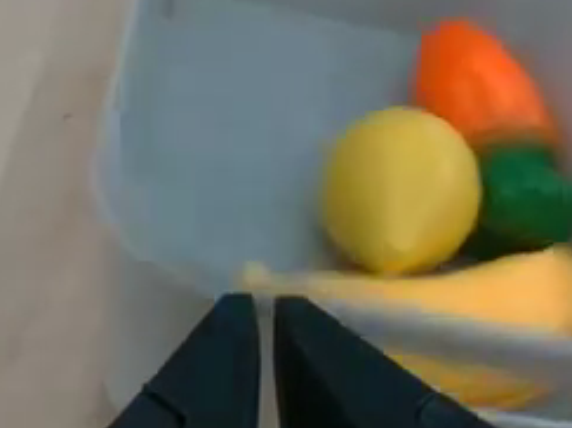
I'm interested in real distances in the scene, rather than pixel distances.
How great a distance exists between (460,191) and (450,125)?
0.032m

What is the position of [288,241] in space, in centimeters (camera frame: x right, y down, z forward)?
(0.0, 0.8, 22.2)

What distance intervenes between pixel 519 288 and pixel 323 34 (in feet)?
0.446

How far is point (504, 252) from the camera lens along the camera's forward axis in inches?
8.52

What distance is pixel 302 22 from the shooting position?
289 millimetres

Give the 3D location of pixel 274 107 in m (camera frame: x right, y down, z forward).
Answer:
(-0.005, -0.036, 0.257)

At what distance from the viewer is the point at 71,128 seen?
23.7cm

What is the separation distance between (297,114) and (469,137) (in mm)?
60

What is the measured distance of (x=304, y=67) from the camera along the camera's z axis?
27.3cm

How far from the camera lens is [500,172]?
0.214 metres

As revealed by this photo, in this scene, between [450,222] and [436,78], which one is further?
[436,78]

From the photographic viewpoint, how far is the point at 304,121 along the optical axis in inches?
10.05

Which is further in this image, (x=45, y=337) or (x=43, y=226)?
(x=43, y=226)

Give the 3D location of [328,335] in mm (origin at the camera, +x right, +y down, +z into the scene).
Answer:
(5, 14, 92)

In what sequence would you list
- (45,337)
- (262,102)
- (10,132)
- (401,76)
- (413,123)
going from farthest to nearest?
(401,76)
(262,102)
(10,132)
(413,123)
(45,337)

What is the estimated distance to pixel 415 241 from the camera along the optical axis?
0.196 metres

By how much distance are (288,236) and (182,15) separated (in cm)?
10.3

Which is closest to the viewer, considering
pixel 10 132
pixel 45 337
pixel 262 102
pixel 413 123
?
pixel 45 337

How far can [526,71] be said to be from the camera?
258 mm

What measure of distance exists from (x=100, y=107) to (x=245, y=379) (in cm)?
18.5

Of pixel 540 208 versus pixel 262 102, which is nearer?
pixel 540 208

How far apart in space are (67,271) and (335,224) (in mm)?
74

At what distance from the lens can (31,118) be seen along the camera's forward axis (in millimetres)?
235
